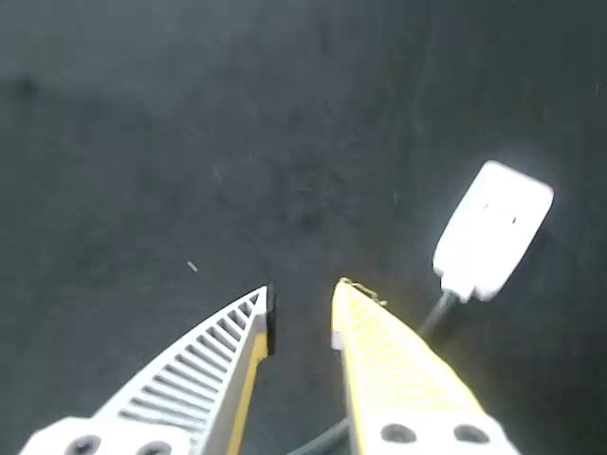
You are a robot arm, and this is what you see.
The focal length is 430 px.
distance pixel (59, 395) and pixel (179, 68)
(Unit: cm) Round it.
Around 19 cm
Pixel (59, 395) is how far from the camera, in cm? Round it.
Around 20 cm
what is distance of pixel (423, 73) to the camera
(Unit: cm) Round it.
Around 24 cm
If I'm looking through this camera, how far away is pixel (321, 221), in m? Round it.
Around 0.21 m
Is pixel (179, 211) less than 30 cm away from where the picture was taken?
Yes
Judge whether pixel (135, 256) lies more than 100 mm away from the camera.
Yes
